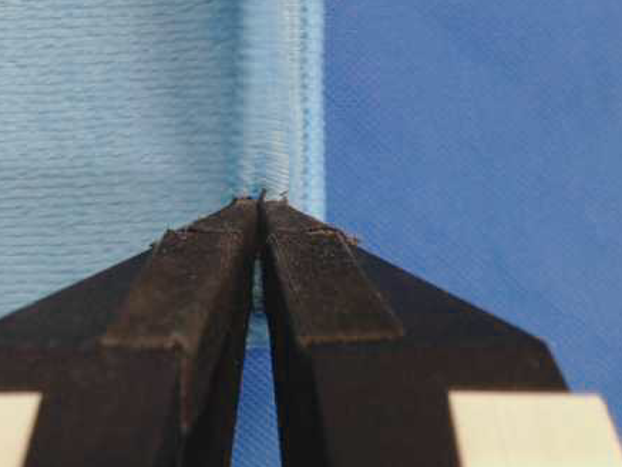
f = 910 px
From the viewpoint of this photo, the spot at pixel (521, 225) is 0.190m away.
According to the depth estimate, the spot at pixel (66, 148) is 0.162m from the camera.
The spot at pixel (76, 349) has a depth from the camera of 0.083m.
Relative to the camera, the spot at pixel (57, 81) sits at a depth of 0.164m.
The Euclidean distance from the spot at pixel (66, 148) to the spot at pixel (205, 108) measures 0.027m.
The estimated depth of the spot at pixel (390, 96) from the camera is 0.184m.
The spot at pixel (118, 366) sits 0.080m from the camera.
